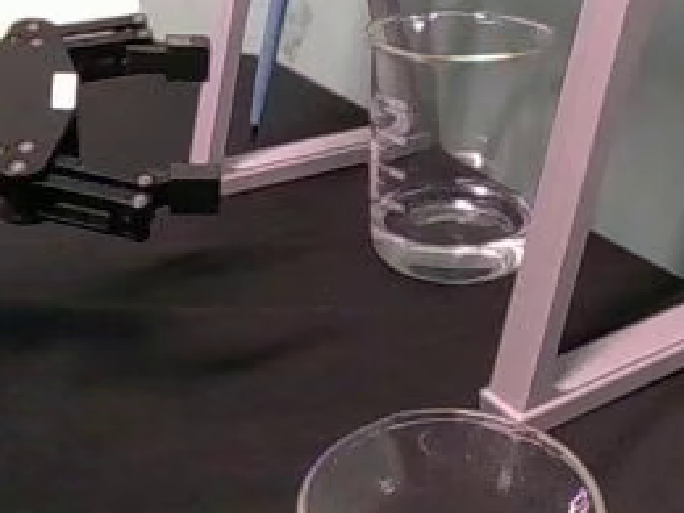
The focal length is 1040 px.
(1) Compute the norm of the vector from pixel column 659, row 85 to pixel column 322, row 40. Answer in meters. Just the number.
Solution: 0.338
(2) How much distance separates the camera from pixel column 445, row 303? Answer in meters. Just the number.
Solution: 0.496
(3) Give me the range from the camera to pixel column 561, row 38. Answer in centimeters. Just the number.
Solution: 55.9
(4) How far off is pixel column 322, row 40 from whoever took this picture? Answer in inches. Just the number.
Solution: 30.9
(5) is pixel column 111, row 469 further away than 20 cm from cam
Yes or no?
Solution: yes
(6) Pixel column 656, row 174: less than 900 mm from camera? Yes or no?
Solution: yes
